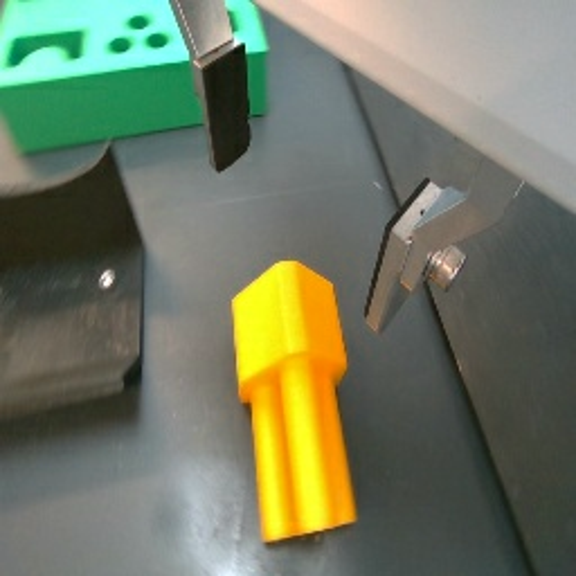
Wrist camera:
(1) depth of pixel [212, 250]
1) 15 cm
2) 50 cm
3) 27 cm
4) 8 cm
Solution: 3) 27 cm
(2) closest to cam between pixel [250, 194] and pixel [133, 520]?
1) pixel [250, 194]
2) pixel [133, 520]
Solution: 2) pixel [133, 520]
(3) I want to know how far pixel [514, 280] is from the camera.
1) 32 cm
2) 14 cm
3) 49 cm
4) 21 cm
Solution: 4) 21 cm
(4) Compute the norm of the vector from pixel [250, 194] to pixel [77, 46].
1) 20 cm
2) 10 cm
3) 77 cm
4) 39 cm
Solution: 1) 20 cm
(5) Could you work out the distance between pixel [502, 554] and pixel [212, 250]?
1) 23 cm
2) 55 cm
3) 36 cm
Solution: 1) 23 cm
